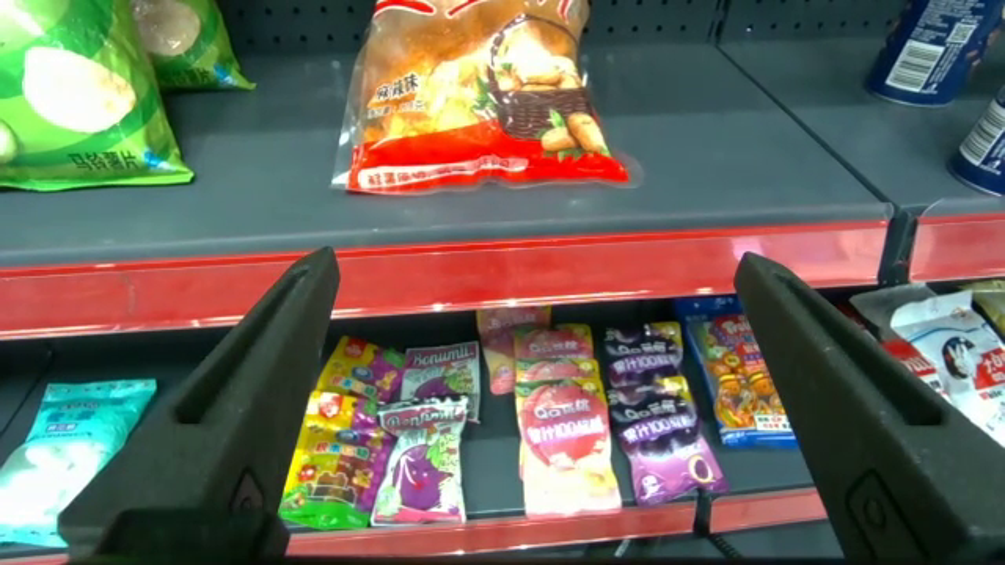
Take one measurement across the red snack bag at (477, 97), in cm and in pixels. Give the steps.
Actual span ≈ 15.1 cm
Opposite edges: (350, 97), (588, 97)
Span in the image = 588 - 350 = 238 px
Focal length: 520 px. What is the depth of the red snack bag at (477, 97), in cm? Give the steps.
Distance from the camera = focal length * actual span / span in the image = 520 * 15.1 / 238 = 33.0 cm
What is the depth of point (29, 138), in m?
0.311
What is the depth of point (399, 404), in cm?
66.5
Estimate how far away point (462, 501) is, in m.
0.593
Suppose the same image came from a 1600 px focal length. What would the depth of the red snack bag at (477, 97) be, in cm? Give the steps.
Distance from the camera = focal length * actual span / span in the image = 1600 * 15.1 / 238 = 101.5 cm
